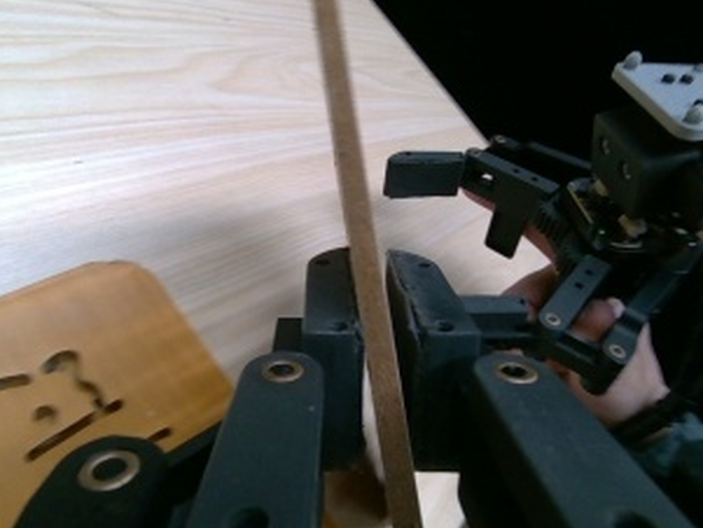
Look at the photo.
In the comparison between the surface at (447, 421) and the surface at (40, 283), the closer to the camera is the surface at (447, 421).
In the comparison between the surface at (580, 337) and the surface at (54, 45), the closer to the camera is the surface at (580, 337).
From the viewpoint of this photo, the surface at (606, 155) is 215 millimeters away.
